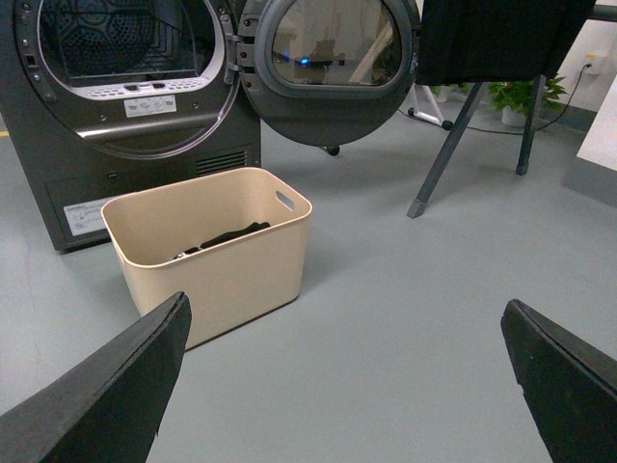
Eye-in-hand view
lens-to-pixel 28,140 distance: 32.6 inches
pixel 574,382 camera depth: 3.0 inches
distance pixel 79,377 to pixel 47,128: 38.2 inches
camera range gap pixel 47,128 over pixel 79,377: 30.3 inches
